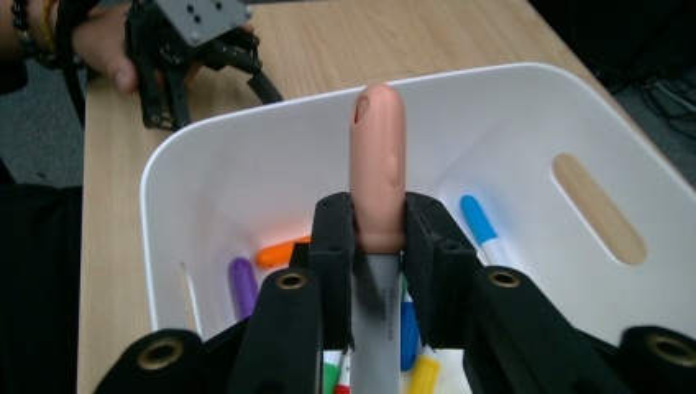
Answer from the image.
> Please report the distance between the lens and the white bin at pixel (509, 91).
The white bin at pixel (509, 91) sits about 23.6 centimetres away.
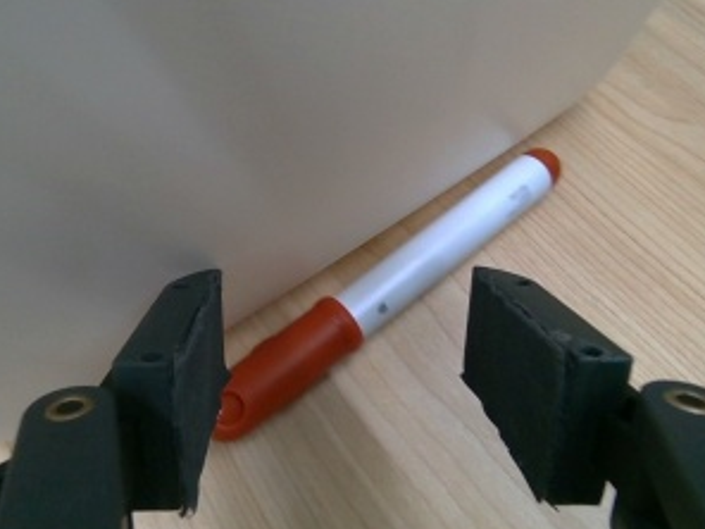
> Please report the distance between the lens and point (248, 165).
Point (248, 165) sits about 10.5 centimetres away.
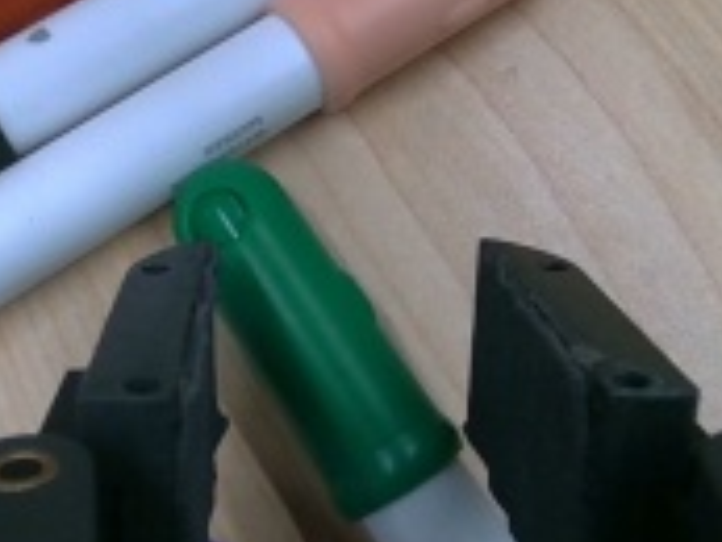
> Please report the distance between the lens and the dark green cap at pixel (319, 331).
The dark green cap at pixel (319, 331) sits about 10.9 centimetres away.
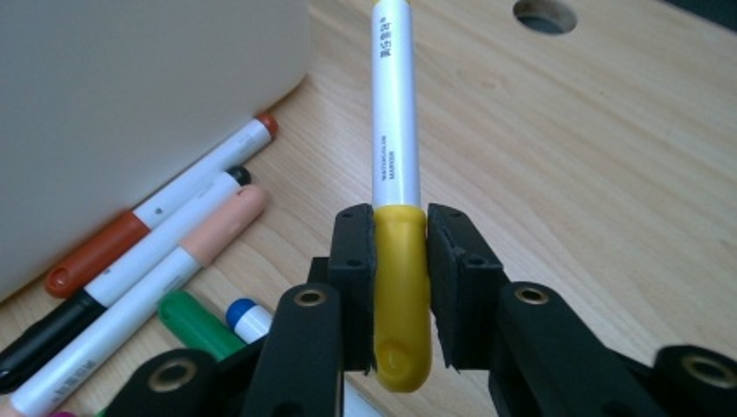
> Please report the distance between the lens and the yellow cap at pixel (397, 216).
The yellow cap at pixel (397, 216) sits about 9.5 centimetres away.
